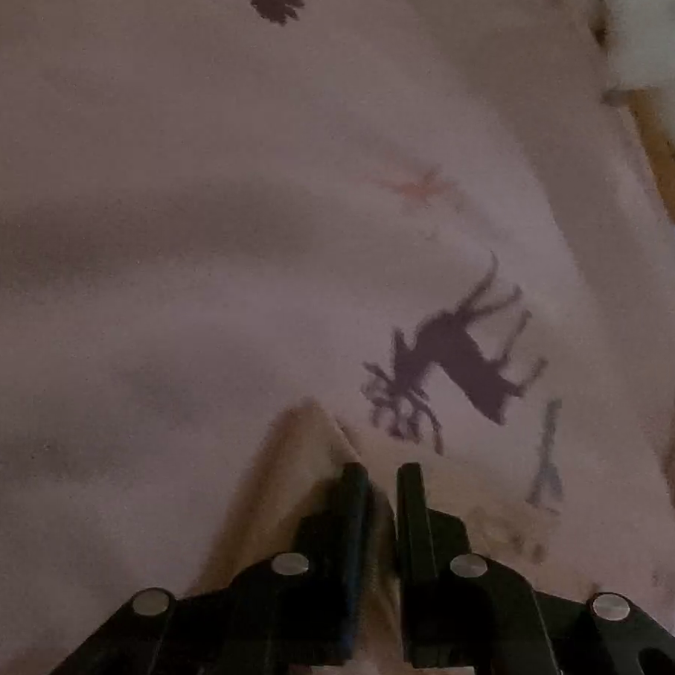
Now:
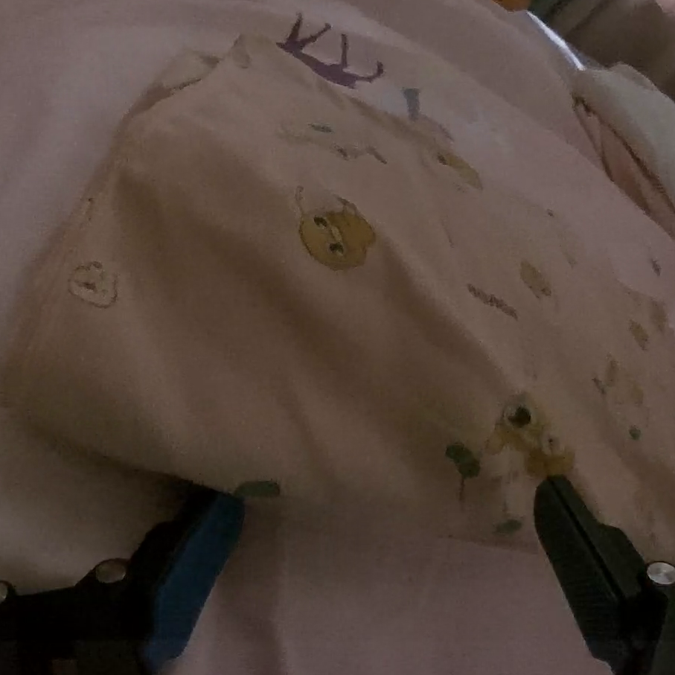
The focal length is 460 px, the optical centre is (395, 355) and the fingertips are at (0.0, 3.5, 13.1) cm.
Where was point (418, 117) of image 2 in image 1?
[546, 463]
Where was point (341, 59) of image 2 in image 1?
[504, 351]
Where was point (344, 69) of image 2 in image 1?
[501, 371]
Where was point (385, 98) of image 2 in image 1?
[523, 433]
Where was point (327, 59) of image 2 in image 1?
[489, 349]
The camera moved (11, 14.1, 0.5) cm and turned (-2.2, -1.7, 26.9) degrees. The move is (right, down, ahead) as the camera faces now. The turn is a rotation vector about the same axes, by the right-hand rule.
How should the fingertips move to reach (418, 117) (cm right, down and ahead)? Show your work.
Same point in image 1: (546, 463)
Lens distortion: too large to triangulate
Depth ≈ 24.6 cm
Right of the camera ≈ 1.4 cm
Down from the camera ≈ -14.1 cm
Offset = (right, down, depth) - fingertips = (1.4, -14.1, 24.6) - (0.0, 3.5, 13.1) = (1.4, -17.6, 11.5) cm
If I closed now, would that point be between the fingertips? no
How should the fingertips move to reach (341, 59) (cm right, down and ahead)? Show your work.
Same point in image 1: (504, 351)
Lens distortion: too large to triangulate
Depth ≈ 23.5 cm
Right of the camera ≈ -3.3 cm
Down from the camera ≈ -17.9 cm
Offset = (right, down, depth) - fingertips = (-3.3, -17.9, 23.5) - (0.0, 3.5, 13.1) = (-3.3, -21.4, 10.4) cm
If I closed now, would that point be between the fingertips? no
